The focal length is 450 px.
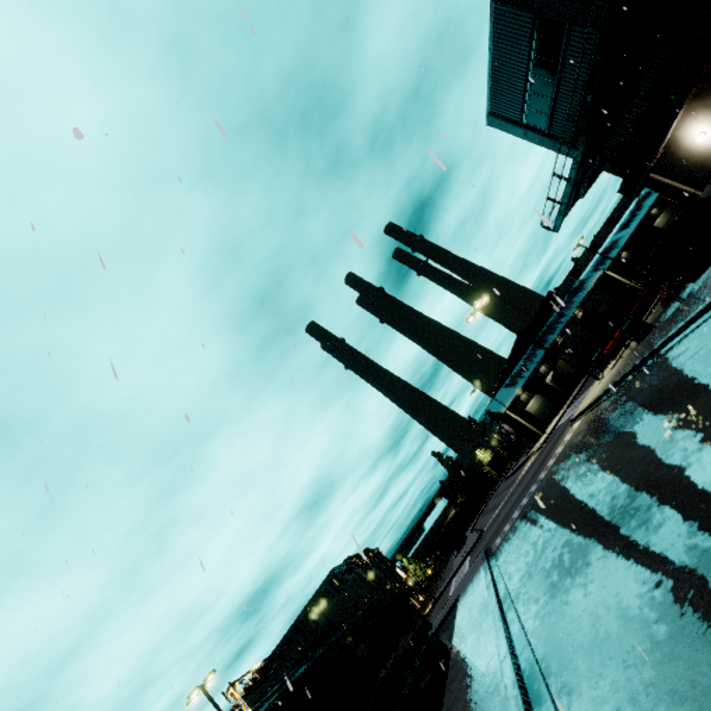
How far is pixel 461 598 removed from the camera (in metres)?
25.4

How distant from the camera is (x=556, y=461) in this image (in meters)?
27.6

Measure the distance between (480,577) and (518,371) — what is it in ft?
145

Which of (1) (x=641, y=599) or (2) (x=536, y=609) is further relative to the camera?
(2) (x=536, y=609)

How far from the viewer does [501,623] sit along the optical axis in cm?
1208

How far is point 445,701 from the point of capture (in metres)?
12.5

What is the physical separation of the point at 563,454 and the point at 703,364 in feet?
55.5

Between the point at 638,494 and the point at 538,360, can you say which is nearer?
the point at 638,494

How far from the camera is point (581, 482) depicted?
629 inches

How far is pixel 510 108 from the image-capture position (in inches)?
1076

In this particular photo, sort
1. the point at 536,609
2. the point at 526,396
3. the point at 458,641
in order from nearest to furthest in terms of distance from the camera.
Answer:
the point at 536,609 < the point at 458,641 < the point at 526,396

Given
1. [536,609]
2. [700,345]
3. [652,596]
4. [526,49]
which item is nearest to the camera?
[652,596]

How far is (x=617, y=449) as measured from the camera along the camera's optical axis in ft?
45.5

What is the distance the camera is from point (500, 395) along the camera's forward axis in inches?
2481

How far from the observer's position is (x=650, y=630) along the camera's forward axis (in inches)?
224

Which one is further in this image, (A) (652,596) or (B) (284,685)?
(B) (284,685)

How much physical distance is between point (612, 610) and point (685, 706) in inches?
118

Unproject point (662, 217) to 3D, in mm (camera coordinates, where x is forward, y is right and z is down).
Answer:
(72669, 51234, -22859)

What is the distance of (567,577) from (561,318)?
57713 millimetres

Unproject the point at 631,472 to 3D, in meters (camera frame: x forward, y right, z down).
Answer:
(10.90, 6.86, 2.86)

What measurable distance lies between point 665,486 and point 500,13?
24.7m

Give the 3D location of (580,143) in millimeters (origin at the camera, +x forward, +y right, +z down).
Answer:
(22040, 11377, -10634)

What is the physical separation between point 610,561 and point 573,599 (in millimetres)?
1288
